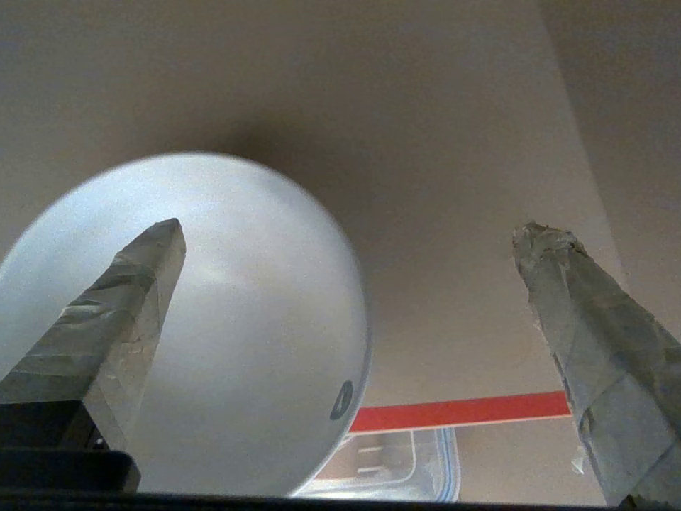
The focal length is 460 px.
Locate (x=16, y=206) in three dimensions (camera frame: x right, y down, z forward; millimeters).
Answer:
(-152, -23, 207)

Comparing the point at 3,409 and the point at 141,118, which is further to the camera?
the point at 141,118

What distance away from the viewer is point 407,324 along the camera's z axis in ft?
0.666

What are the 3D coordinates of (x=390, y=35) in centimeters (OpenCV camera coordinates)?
(2.8, -12.3, 25.8)

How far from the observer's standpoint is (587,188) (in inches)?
9.13

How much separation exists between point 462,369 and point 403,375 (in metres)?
0.026

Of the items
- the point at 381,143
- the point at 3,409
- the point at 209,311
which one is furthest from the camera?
the point at 381,143

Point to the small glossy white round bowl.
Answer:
[258, 341]

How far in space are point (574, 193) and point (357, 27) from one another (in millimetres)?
146

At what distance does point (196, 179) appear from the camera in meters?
0.160

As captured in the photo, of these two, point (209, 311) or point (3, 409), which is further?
point (209, 311)

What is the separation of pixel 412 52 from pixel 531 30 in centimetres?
7.2

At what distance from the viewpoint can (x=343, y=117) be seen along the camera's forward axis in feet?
0.784

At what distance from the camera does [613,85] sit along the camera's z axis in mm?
232

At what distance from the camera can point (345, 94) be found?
24.4 cm

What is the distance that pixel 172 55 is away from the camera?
0.243 metres

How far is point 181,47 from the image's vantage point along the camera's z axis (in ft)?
0.804

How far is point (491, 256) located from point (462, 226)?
20 mm
